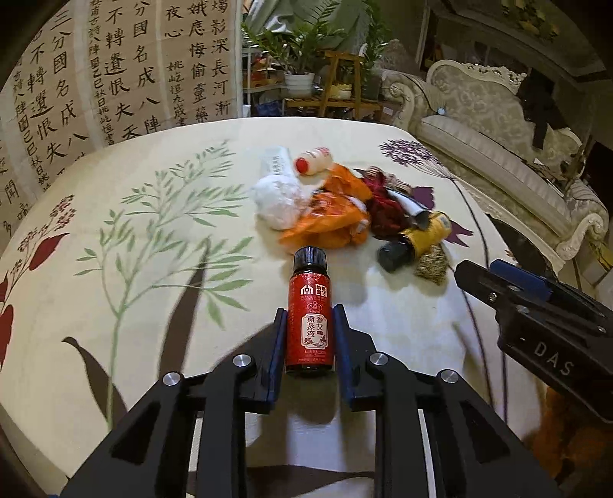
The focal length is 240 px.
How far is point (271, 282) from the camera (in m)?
0.153
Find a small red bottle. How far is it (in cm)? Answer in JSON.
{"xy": [309, 355], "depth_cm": 9.9}
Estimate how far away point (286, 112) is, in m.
1.306
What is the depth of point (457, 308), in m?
0.147
